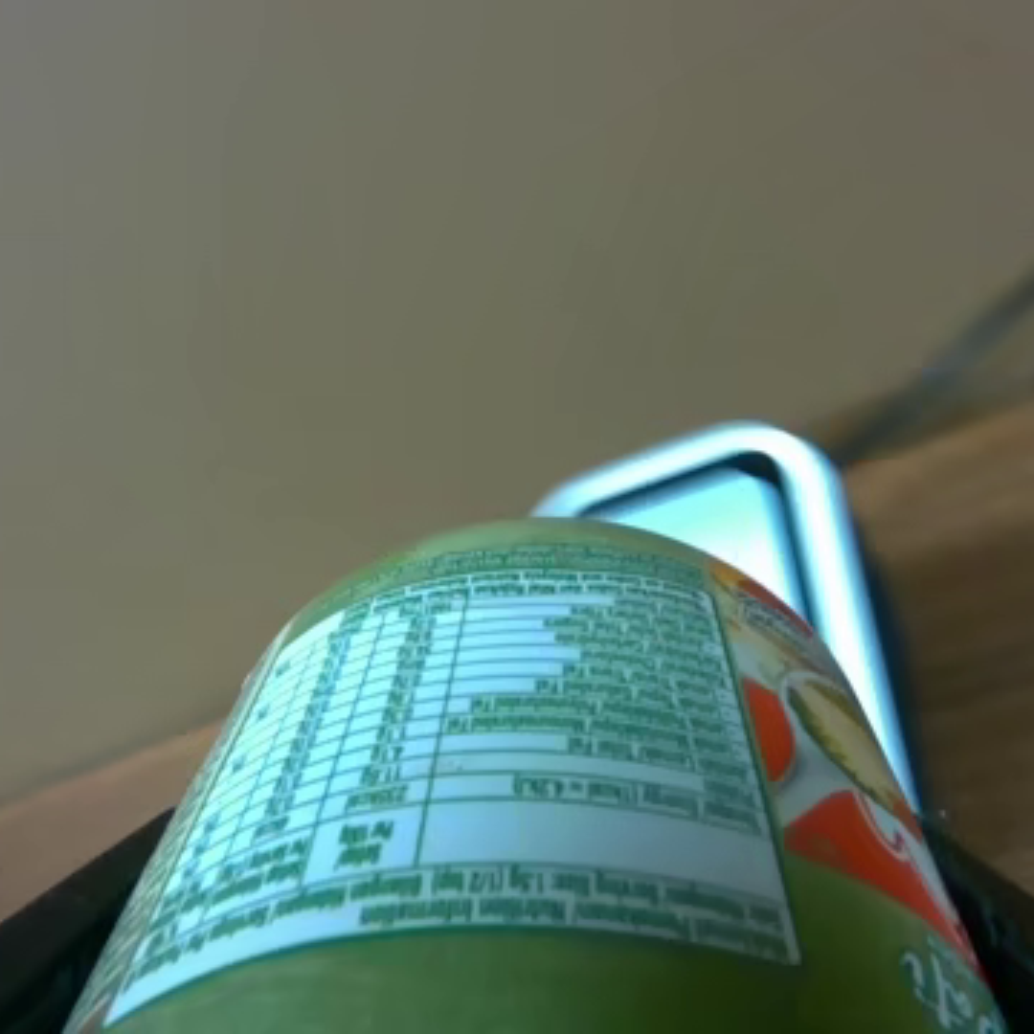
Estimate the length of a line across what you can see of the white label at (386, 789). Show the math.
True span: about 4.2 cm
Edges: (190, 807), (750, 757)
Apparent span = sqrt((750 - 190)^2 + (807 - 757)^2) = 562 px
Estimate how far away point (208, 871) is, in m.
0.06
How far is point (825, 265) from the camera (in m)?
0.28
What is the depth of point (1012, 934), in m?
0.07
